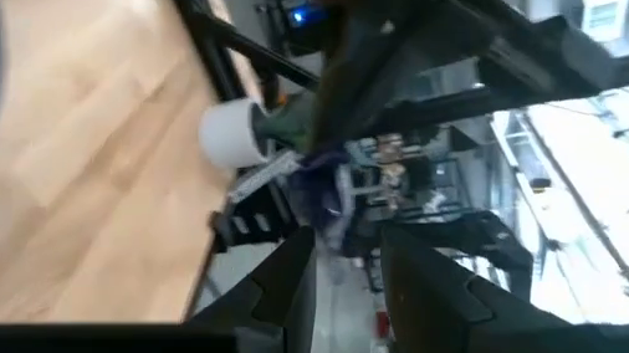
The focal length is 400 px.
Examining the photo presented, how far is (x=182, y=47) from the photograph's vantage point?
1.802 feet

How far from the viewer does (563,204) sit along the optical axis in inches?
153.56

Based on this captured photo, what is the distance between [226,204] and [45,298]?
0.320 m

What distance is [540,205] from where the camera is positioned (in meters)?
4.191

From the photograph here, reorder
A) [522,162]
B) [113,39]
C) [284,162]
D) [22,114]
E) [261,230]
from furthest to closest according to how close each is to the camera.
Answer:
[522,162]
[261,230]
[284,162]
[113,39]
[22,114]

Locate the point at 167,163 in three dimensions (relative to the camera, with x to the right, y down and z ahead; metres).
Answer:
(-0.172, -0.015, 0.469)

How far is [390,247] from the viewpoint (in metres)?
0.093

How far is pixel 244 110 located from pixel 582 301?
13.458ft

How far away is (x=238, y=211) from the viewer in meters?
0.763

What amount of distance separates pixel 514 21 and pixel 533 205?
4677 mm

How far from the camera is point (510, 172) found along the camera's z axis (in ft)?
15.298

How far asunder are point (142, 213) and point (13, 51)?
7.06 inches

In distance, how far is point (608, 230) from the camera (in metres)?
3.396

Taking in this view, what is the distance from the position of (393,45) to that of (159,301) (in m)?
0.366

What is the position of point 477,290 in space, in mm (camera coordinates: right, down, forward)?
(28, 20, 69)

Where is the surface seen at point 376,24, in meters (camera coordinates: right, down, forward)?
(0.023, -0.058, 0.152)

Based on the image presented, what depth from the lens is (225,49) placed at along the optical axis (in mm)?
625

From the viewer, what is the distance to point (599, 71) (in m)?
0.164

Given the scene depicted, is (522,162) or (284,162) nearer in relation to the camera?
(284,162)

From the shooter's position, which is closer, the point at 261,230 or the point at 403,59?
the point at 403,59

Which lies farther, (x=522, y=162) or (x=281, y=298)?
(x=522, y=162)

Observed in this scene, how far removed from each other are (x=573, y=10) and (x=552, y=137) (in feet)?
4.049

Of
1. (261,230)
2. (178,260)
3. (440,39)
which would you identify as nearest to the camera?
(440,39)
